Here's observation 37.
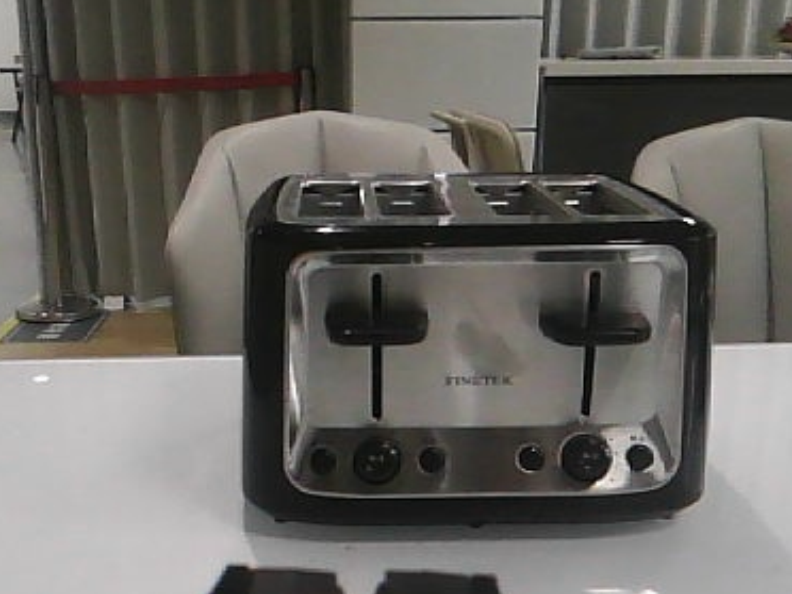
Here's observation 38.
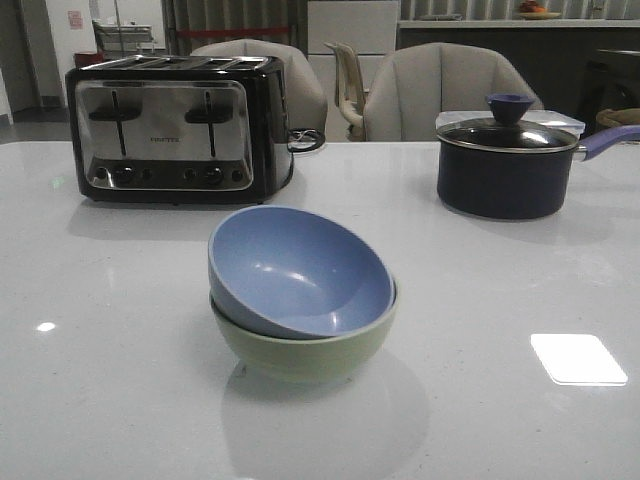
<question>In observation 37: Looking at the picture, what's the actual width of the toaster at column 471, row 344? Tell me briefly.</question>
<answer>Roughly 25.4 cm.</answer>
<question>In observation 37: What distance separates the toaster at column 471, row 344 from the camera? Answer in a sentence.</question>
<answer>That's 56.2 cm.</answer>
